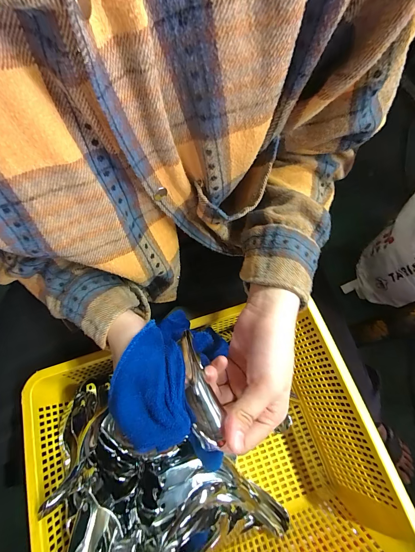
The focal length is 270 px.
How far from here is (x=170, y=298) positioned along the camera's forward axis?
0.397 metres

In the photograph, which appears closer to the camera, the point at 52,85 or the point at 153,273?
the point at 52,85

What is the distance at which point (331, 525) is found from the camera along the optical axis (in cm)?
33.8

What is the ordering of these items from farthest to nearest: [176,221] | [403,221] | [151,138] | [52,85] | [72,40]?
[403,221]
[176,221]
[151,138]
[52,85]
[72,40]

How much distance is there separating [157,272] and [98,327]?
0.277 ft

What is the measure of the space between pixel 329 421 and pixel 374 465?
0.073m

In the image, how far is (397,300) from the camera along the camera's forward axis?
0.904 meters

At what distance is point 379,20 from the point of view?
0.541ft

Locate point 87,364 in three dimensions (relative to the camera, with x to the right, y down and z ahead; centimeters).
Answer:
(-15.2, 11.2, 34.5)

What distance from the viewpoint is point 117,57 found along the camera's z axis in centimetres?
15.5

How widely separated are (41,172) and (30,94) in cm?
4.9

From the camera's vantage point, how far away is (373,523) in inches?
12.93

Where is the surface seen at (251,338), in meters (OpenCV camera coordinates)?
(0.040, 0.057, 0.248)

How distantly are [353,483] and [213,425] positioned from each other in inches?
10.68

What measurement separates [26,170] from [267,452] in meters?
0.464

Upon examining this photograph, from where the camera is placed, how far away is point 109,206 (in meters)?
0.231

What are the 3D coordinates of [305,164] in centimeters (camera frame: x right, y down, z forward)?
(11.1, -12.7, 30.7)

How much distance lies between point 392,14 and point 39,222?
269 mm

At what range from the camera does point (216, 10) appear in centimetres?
14.6

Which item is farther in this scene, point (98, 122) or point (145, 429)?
point (145, 429)

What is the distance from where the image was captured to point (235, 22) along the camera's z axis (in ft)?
0.495

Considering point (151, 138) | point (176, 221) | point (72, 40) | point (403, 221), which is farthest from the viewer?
point (403, 221)

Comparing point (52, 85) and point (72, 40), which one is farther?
point (52, 85)
